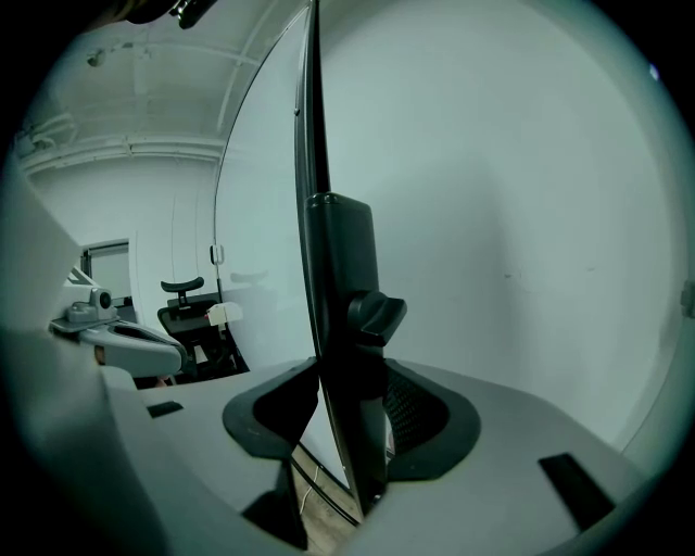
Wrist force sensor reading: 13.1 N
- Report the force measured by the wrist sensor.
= 13.1 N
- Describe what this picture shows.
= A fisheye view from a gripper shows its grey and black jaws around the black frame of an upright white board, with a white wall on the right and a black office chair and white equipment in the room on the left.
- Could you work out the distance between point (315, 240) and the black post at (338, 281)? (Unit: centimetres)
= 2.3
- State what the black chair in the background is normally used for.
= It is normally used for sitting on, such as when working at a desk.
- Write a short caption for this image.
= A gripper's jaws around the black edge of a whiteboard in a white-walled room.
